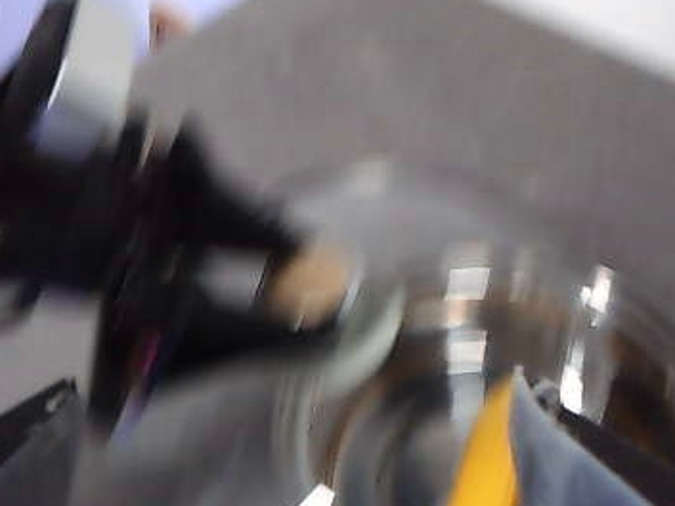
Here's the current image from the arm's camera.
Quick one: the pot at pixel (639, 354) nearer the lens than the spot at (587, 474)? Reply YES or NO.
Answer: NO
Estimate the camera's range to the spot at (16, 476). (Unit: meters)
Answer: 0.101 meters
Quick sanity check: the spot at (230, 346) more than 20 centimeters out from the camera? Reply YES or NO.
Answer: YES
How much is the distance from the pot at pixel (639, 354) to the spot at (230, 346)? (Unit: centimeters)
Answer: 24.1 centimeters
